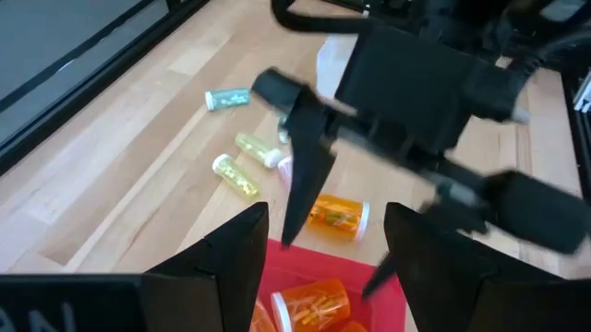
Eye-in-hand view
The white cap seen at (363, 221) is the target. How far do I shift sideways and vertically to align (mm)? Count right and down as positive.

+60, +110

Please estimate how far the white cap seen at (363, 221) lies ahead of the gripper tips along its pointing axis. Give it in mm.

190

